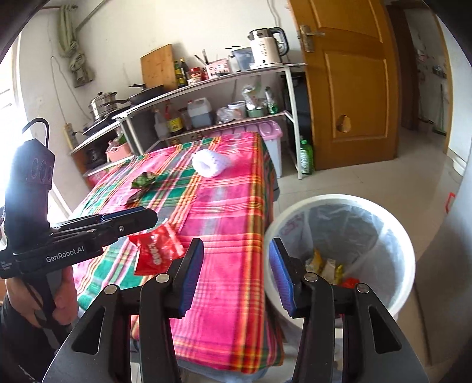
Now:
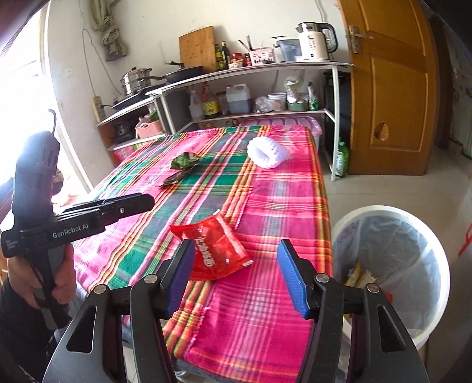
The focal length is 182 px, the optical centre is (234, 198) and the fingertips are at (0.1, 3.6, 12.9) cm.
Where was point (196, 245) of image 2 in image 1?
[148, 249]
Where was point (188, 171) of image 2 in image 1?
[147, 189]
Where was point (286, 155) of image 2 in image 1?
[226, 163]
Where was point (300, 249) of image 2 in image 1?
[231, 243]
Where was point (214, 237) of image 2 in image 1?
[162, 241]
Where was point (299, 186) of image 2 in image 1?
[237, 189]
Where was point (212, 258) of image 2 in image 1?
[160, 258]
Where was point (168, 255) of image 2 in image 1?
[129, 260]
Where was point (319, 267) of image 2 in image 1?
[245, 257]
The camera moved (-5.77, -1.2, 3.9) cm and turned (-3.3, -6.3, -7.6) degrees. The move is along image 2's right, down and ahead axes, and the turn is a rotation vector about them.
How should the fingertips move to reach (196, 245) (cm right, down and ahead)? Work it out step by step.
Same point in image 1: (148, 249)
Lens distortion: too large to triangulate
Depth by eye ≈ 20.8 cm
Right of the camera ≈ -4.6 cm
Down from the camera ≈ 5.7 cm
Offset = (right, down, depth) − fingertips = (-4.6, 5.7, 20.8) − (0.1, 3.6, 12.9) = (-4.7, 2.1, 7.9) cm
Between the fingers? no
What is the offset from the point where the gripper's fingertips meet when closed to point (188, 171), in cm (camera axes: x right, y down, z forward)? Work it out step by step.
Same point in image 1: (147, 189)
Lens distortion: too large to triangulate
Depth by eye ≈ 35.8 cm
Right of the camera ≈ -9.3 cm
Down from the camera ≈ -5.4 cm
Offset = (right, down, depth) − fingertips = (-9.3, -5.4, 35.8) − (0.1, 3.6, 12.9) = (-9.4, -9.0, 22.9) cm
Between the fingers? no
